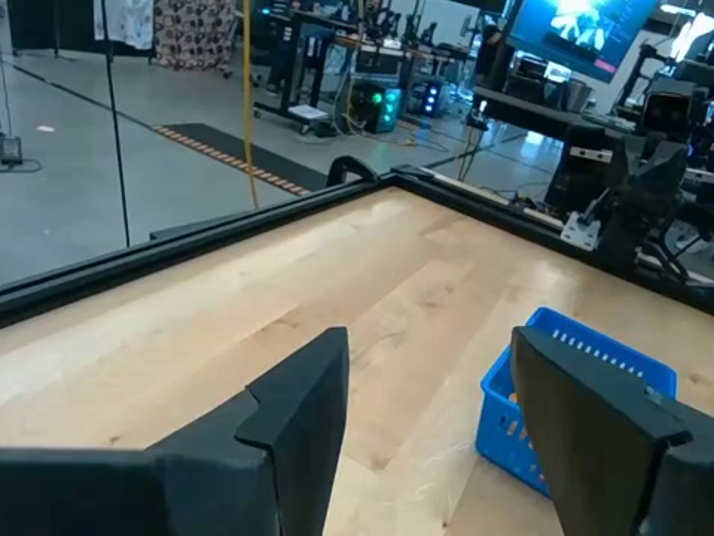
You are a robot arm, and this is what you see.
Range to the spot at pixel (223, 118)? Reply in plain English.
Measured from the camera, the spot at pixel (223, 118) is 4.30 meters away.
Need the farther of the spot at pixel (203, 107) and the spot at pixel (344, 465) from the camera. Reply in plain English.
Out of the spot at pixel (203, 107) and the spot at pixel (344, 465), the one further from the camera is the spot at pixel (203, 107).
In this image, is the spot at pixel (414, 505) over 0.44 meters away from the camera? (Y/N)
N
